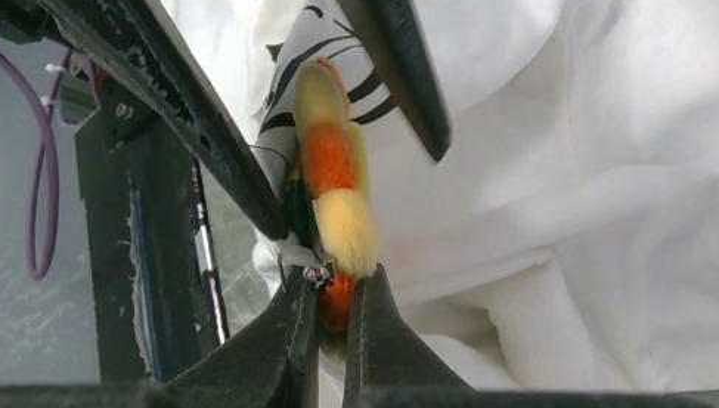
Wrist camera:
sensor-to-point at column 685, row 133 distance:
243 millimeters
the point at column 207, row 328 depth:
388 millimeters
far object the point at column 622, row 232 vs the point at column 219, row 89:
the point at column 219, row 89
